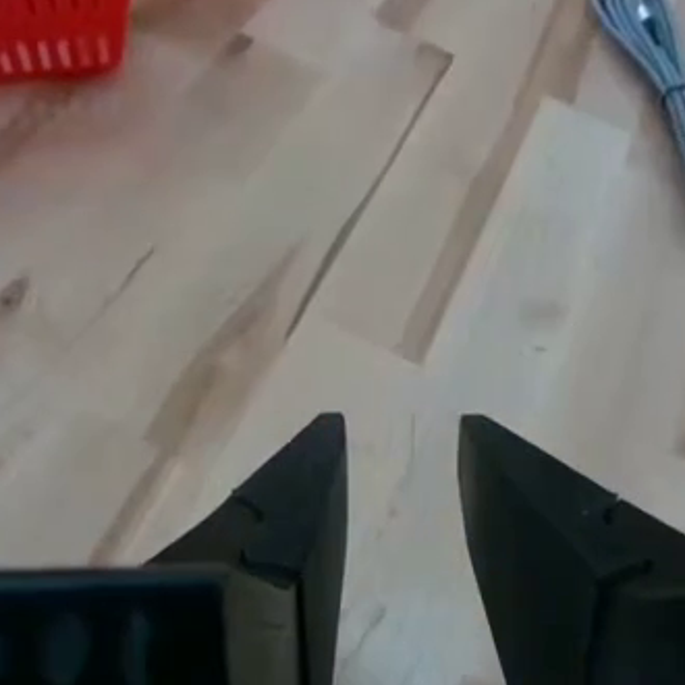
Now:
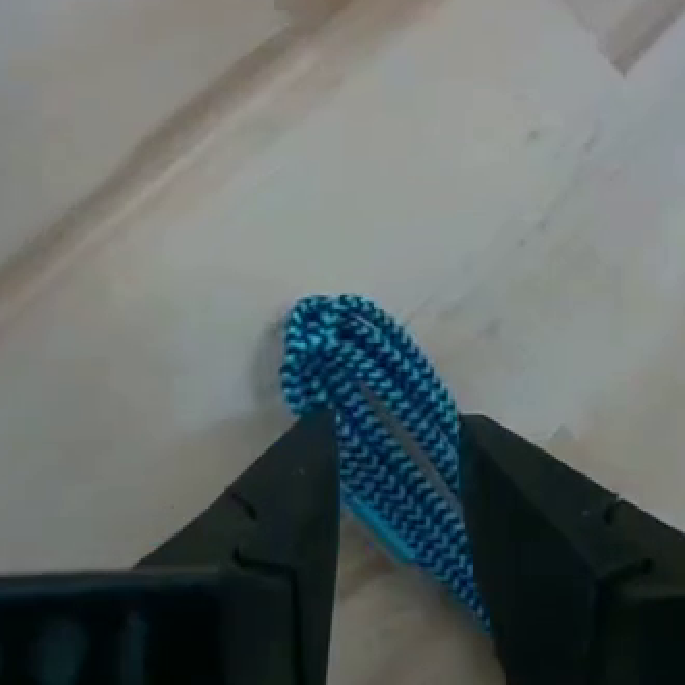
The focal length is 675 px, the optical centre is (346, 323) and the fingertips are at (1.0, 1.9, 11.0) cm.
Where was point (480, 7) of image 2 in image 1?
[297, 369]
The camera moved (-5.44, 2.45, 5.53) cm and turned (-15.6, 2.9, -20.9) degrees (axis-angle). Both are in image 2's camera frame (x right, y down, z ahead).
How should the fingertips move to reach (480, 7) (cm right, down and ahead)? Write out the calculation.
Same point in image 1: (297, 369)
Lens distortion: small
Corrected for the turn = (297, 369) rotated by (15.6, -2.9, 20.9) degrees = (282, 159)
Disparity in x = 282 - 480 = -198 px
Pixels from centre = 282 - 346 = -64 px
Depth = (focal length * move right - pixels from centre * move ahead) / disparity = (675 * (-5.44) - (-64) * 5.53) / (-198) = (-3672 - (-353.92)) / (-198) = -3318.08 / (-198) = 16.8 cm
Right of the camera = (x - centre x) * depth / focal length = (480 - 346) * 16.8 / 675 = 3.3 cm
Down from the camera = (y - centre y) * depth / focal length = (7 - 323) * 16.8 / 675 = -7.9 cm
From the fingertips = (right, down, depth) - fingertips = (3.3, -7.9, 16.8) - (1.0, 1.9, 11.0) = (2.3, -9.8, 5.8) cm
Between the fingers? no
